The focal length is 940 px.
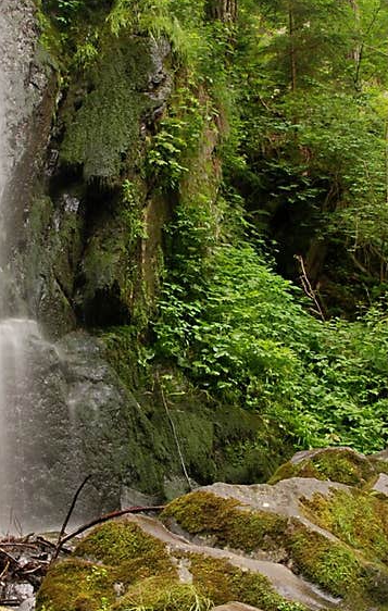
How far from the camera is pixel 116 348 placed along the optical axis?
415 inches

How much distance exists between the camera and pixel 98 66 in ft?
38.6

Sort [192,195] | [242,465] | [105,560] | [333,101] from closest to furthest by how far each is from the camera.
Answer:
1. [105,560]
2. [242,465]
3. [192,195]
4. [333,101]

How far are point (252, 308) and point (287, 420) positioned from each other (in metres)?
1.55

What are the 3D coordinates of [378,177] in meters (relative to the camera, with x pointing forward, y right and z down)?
(14.75, 2.74, -1.87)

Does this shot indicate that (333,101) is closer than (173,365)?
No

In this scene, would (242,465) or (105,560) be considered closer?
(105,560)

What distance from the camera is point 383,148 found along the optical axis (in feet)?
48.5

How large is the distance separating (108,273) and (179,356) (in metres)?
1.29

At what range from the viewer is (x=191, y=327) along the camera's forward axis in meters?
11.2

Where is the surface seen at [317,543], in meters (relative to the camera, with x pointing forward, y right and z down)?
(6.13, 0.81, 1.56)

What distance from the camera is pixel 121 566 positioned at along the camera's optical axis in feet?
18.5

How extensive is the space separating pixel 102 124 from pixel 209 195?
6.82ft

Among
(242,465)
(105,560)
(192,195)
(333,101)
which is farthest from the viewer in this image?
(333,101)

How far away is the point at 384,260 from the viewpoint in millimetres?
14942

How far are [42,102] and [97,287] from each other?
2435mm

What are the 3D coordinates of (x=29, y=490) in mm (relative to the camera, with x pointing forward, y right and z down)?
(9205, -1642, 1857)

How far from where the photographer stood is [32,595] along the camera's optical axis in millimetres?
6488

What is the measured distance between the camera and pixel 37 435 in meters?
9.47

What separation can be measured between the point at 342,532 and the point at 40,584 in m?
2.28

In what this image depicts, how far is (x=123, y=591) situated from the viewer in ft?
17.6

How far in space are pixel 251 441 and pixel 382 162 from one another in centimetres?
580

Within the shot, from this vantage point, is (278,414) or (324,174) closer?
(278,414)
